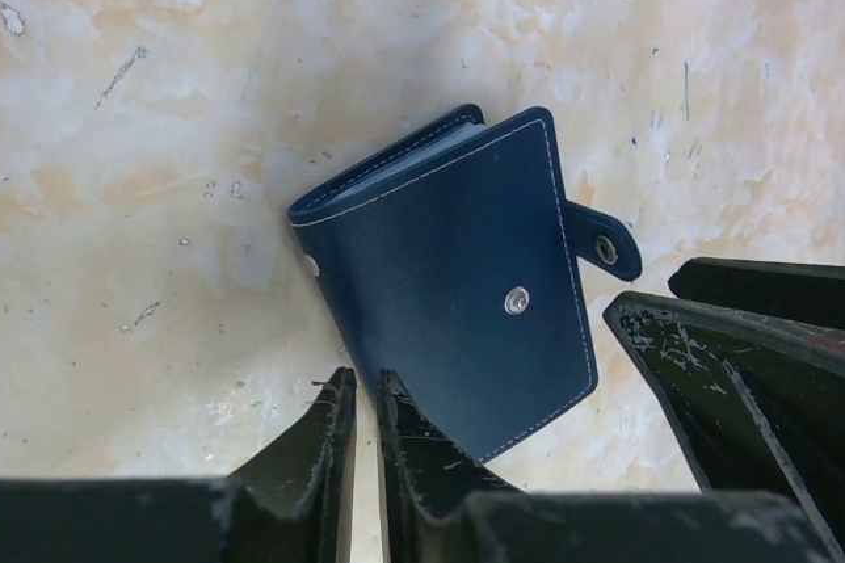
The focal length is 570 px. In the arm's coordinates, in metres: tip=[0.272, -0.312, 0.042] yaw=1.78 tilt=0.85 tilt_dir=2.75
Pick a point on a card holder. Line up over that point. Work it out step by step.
Card holder: pixel (442, 231)
Spot straight below the gripper: (364, 383)
Gap right in the picture ≈ 0.027 m
Gap up in the picture ≈ 0.038 m
Picture right, in the arm's axes = (cos(yaw), sin(yaw)) = (cos(1.78), sin(1.78)) = (-0.208, 0.978)
Picture up, in the arm's axes = (-sin(yaw), cos(yaw)) = (-0.978, -0.208)
Move = gap right * picture right + gap up * picture up = 0.027 * (-0.208, 0.978) + 0.038 * (-0.978, -0.208) = (-0.043, 0.019) m
Goal = tip + move = (0.272, -0.312) + (-0.043, 0.019) = (0.229, -0.293) m
Distance to move = sqrt((-0.043)^2 + 0.019^2) = 0.047 m
Lined up already (within 0.02 m)? 0.047 >= 0.02, so no
